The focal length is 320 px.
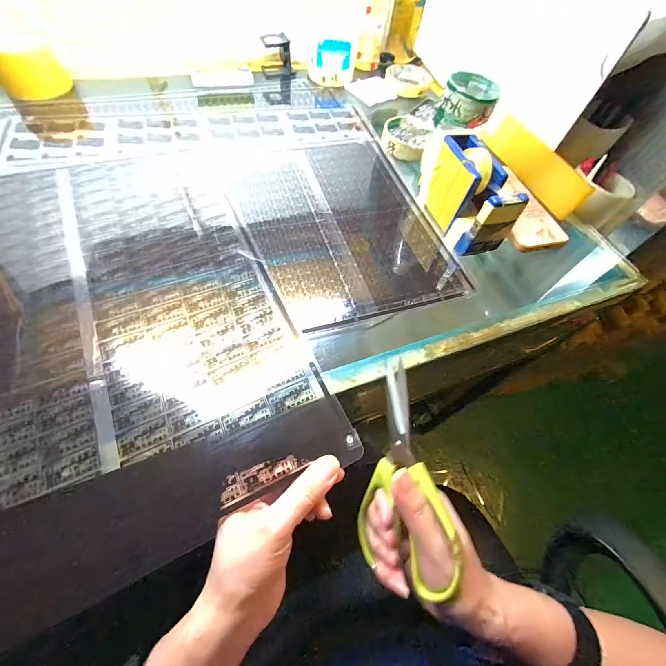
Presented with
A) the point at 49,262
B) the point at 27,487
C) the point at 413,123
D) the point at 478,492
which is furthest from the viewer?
the point at 478,492

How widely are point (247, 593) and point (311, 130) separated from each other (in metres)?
0.556

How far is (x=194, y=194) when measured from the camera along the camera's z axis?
0.391m

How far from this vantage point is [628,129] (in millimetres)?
459

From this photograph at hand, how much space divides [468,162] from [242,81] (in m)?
0.436

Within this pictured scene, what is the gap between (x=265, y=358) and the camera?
28.2 cm

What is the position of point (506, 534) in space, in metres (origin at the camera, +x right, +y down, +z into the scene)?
(0.510, 0.593, 0.950)

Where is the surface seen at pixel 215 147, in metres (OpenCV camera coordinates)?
(-0.163, -0.256, 0.445)

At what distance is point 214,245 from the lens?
1.152 ft

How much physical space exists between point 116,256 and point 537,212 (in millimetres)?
515

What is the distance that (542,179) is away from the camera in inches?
18.64

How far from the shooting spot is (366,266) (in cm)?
35.9

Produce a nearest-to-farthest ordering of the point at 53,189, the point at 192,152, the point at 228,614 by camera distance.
the point at 228,614, the point at 53,189, the point at 192,152

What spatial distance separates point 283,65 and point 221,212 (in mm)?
401

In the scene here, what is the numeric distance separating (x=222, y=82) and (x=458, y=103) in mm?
403

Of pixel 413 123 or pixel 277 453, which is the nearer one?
pixel 277 453

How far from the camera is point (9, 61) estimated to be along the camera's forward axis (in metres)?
0.438

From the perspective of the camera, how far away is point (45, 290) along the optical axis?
0.989 feet

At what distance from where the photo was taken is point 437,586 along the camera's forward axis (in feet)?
0.703

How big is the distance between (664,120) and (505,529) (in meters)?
1.016

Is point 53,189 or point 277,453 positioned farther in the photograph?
point 53,189

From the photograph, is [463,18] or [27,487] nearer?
[27,487]

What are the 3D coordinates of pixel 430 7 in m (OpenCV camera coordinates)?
(0.184, -0.614, 0.609)
